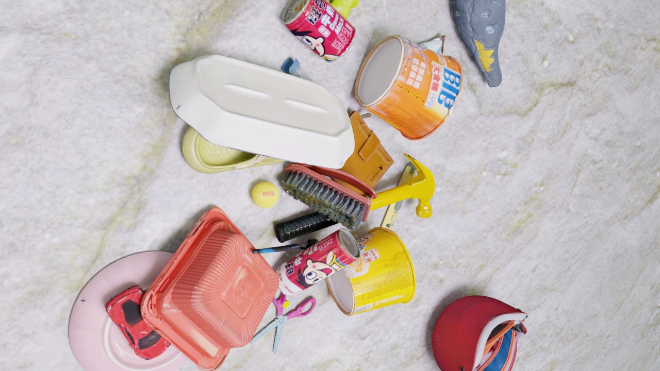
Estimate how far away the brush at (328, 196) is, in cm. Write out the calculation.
Edges: (284, 168), (368, 212)
Actual span parallel to the image plane ~ 14.5 cm
Span in the image = sqrt((368 - 284)**2 + (212 - 168)**2) = 95 px
Focal length ~ 470 px
Depth = focal length * actual span / span in the image = 470 * 14.5 / 95 = 71.7 cm
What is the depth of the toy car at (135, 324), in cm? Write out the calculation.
Edges: (119, 293), (157, 356)
Actual span parallel to the image plane ~ 9.3 cm
Span in the image = sqrt((157 - 119)**2 + (356 - 293)**2) = 74 px
Depth = focal length * actual span / span in the image = 470 * 9.3 / 74 = 59.1 cm
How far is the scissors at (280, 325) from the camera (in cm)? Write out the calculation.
Edges: (305, 299), (275, 353)
Actual span parallel to the image plane ~ 10.3 cm
Span in the image = sqrt((305 - 275)**2 + (353 - 299)**2) = 62 px
Depth = focal length * actual span / span in the image = 470 * 10.3 / 62 = 78.1 cm
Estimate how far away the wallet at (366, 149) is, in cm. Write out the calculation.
Edges: (357, 111), (342, 185)
Actual span parallel to the image plane ~ 12.8 cm
Span in the image = sqrt((357 - 342)**2 + (185 - 111)**2) = 76 px
Depth = focal length * actual span / span in the image = 470 * 12.8 / 76 = 79.2 cm
